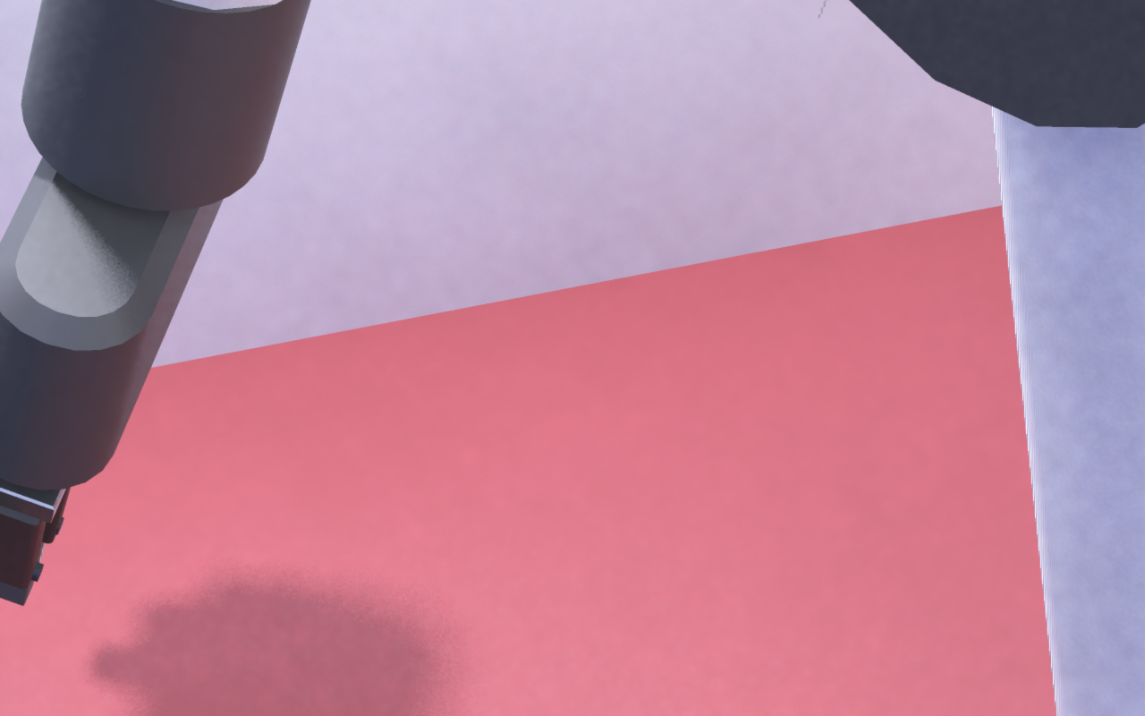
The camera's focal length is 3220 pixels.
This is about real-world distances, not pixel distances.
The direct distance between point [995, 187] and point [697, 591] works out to 189 mm.
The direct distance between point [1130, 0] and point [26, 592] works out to 431 mm.
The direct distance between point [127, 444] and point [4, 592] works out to 165 mm.
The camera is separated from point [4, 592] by 790 mm.
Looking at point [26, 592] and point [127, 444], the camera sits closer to point [26, 592].
